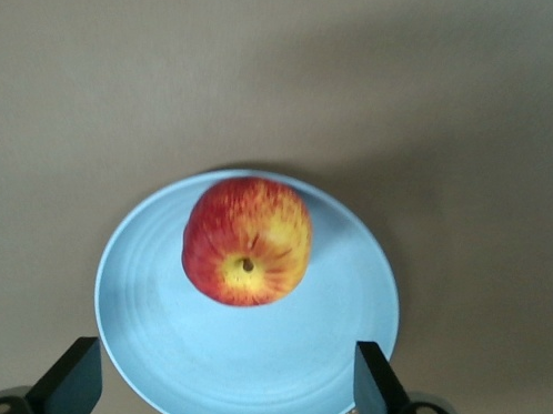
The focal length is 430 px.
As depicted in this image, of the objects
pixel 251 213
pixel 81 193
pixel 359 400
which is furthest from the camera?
pixel 81 193

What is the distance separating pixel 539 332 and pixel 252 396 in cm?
20.5

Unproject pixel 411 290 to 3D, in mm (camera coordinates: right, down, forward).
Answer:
(91, 56, 296)

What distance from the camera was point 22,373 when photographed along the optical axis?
33.4 centimetres

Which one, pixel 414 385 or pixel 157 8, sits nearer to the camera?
pixel 157 8

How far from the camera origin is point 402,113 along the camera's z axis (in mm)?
262

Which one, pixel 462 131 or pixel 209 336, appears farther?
pixel 209 336

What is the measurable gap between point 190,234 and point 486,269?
196 millimetres

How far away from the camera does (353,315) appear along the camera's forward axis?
0.959ft

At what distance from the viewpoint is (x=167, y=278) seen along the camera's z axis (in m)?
0.29

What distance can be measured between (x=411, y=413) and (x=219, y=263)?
13.1 centimetres

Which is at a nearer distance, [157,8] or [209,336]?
[157,8]

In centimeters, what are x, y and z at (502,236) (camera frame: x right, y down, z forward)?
(14.5, 1.9, 28.2)

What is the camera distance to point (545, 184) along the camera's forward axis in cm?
27.1

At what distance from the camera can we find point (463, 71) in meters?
0.25

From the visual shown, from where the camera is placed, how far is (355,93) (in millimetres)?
259

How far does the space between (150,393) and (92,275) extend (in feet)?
0.31

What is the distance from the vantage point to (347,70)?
0.838ft

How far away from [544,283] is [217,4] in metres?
0.27

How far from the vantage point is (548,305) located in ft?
0.97

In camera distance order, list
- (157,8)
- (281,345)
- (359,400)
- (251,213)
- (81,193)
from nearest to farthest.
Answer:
1. (359,400)
2. (251,213)
3. (157,8)
4. (81,193)
5. (281,345)

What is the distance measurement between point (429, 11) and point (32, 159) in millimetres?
264

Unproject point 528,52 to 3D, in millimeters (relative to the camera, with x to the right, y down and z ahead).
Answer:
(142, -88, 249)
